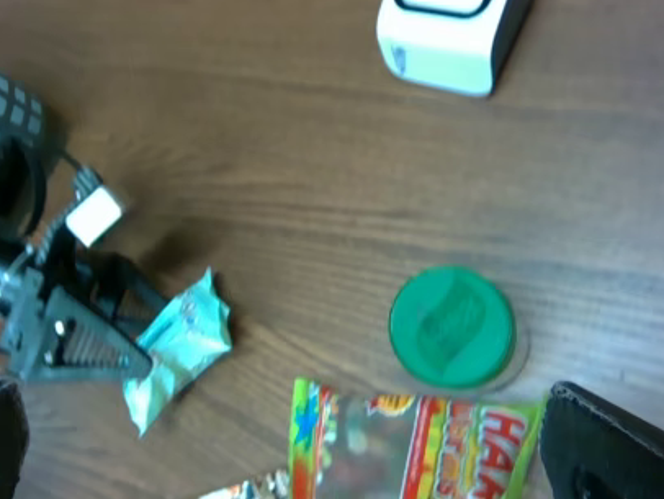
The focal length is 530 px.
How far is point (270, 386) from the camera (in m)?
0.41
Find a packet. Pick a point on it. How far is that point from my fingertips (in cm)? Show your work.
Where the fingertips would meet: at (280, 410), depth: about 9.5 cm
Packet: at (408, 454), depth: about 30.7 cm
Forward = object depth - fingertip depth = 30.7 - 9.5 = 21.2 cm
Right of the fingertips: about 7.4 cm
Down from the fingertips: about 10.4 cm
Straight-line distance = sqrt(forward^2 + right^2 + down^2) = sqrt(21.2^2 + 7.4^2 + 10.4^2) = 24.7 cm
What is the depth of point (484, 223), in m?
0.37
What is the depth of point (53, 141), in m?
0.63
